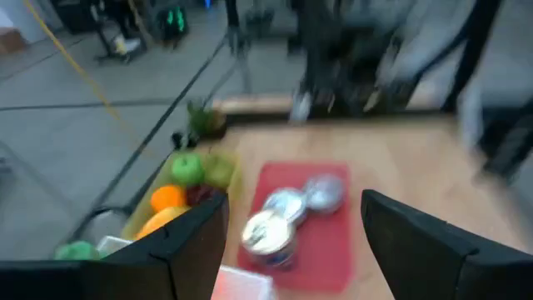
**What's the spacing between the jaw tips and the can @ column 267, row 237? Tell me briefly.**
About 0.331 m from the can @ column 267, row 237.

